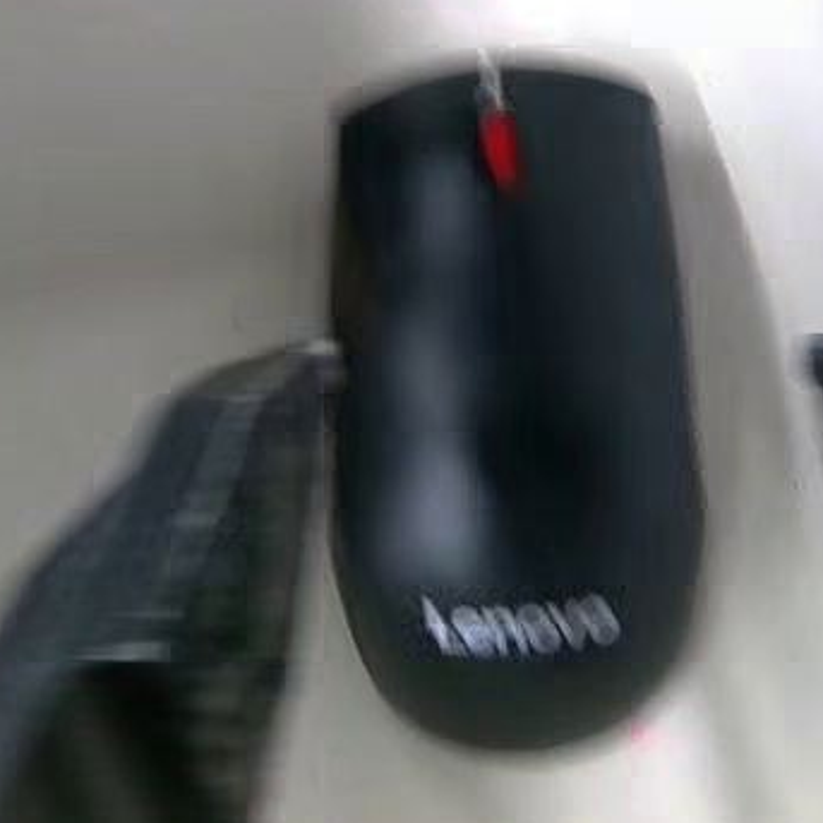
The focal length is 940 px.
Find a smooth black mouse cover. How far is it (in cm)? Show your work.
Pixel: (514, 536)
Opposite edges: (518, 65), (518, 749)
Apparent size = 749 - 65 = 684 px
Physical size: about 10.6 cm
Depth = focal length * physical size / apparent size = 940 * 10.6 / 684 = 14.6 cm
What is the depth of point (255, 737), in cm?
7.0
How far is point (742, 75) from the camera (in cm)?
19.1
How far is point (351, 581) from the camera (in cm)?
14.3
